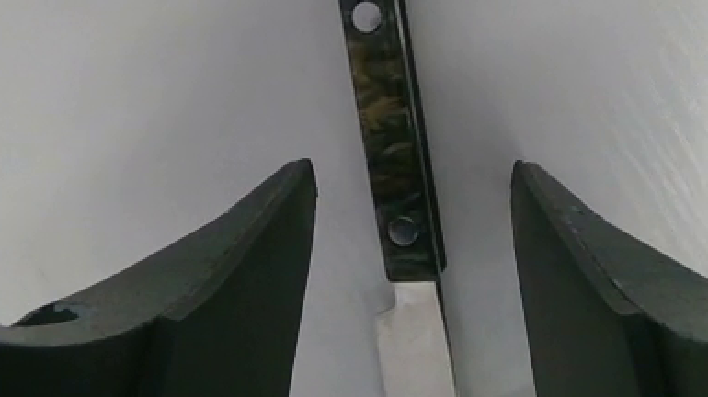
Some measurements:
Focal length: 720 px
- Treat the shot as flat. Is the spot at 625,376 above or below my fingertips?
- below
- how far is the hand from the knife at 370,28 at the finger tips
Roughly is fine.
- about 3 cm
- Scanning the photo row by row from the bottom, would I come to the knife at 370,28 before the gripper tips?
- no
